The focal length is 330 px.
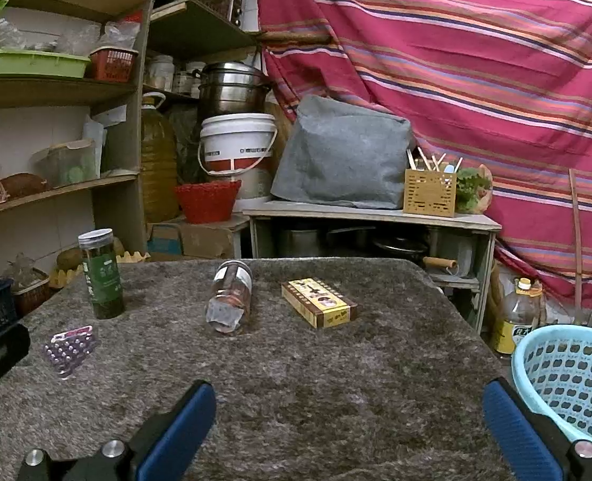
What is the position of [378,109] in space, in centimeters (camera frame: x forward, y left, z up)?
(116.7, -29.7, 51.5)

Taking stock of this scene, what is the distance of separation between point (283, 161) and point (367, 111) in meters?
0.36

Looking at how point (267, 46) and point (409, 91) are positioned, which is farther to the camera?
point (267, 46)

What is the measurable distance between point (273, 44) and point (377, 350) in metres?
1.41

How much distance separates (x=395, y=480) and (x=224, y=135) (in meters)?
1.18

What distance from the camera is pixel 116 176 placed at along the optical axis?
2.884ft

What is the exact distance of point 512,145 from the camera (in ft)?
3.50

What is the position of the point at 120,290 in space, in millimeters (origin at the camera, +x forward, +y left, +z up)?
(459, 280, -67)

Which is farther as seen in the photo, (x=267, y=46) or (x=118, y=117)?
(x=267, y=46)

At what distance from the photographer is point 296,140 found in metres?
1.14

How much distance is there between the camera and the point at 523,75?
3.175 feet

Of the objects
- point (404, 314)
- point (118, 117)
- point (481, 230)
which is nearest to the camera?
point (404, 314)

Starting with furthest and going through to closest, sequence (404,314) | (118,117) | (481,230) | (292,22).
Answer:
(292,22), (118,117), (481,230), (404,314)

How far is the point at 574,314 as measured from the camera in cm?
105.8

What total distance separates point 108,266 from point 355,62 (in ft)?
3.86

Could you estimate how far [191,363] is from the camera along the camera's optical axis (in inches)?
12.78

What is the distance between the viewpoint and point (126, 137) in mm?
941

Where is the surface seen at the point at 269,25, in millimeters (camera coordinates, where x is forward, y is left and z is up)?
(1259, 160, 981)

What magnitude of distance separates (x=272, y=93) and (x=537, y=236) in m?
1.31

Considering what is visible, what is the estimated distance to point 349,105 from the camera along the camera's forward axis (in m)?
1.00

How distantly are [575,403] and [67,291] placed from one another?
918 millimetres

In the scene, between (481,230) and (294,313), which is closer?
(294,313)

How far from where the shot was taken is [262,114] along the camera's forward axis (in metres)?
1.17
